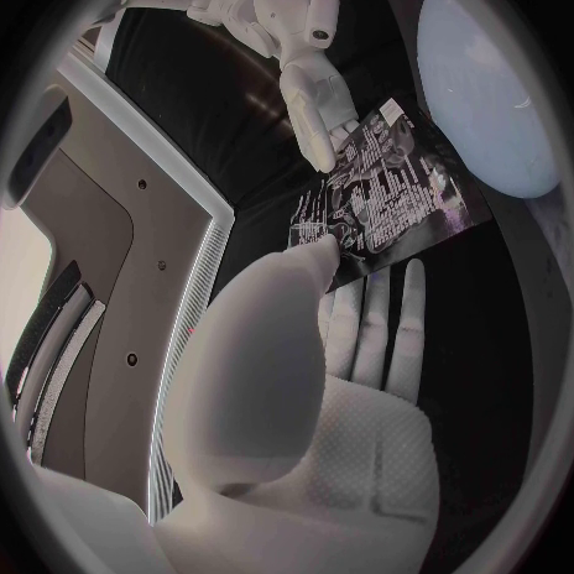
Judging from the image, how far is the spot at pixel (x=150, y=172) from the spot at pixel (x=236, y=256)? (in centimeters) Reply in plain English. The segment joining the spot at pixel (x=150, y=172) and the spot at pixel (x=236, y=256) has a length of 95.4 cm.
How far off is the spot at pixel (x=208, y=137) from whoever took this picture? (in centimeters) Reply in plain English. The spot at pixel (x=208, y=137) sits 107.4 cm from the camera.
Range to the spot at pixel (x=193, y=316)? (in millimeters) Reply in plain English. In this image, the depth of the spot at pixel (x=193, y=316) is roughly 1185 mm.
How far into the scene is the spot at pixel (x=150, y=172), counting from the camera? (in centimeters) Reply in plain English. The camera is separated from the spot at pixel (x=150, y=172) by 96.5 cm.
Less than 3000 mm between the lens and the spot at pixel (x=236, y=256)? Yes.
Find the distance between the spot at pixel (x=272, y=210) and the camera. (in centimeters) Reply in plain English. The distance from the camera to the spot at pixel (x=272, y=210) is 117.6 cm.
